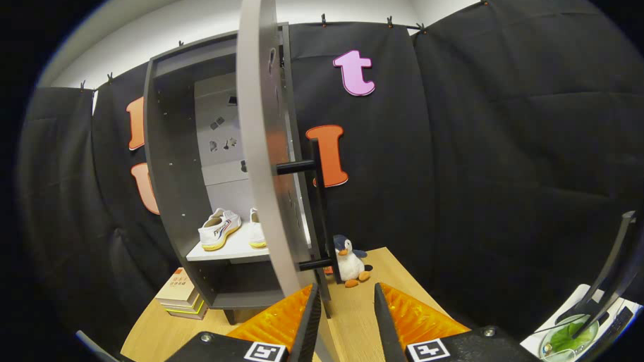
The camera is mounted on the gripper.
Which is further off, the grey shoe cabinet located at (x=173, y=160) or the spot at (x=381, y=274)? The spot at (x=381, y=274).
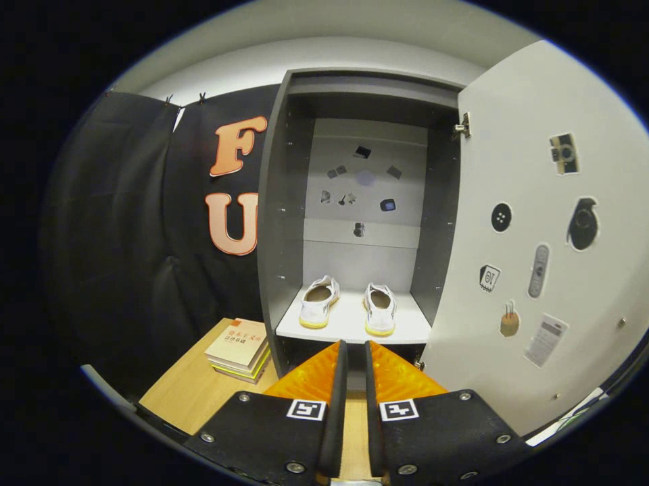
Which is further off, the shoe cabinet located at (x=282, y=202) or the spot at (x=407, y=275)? The spot at (x=407, y=275).
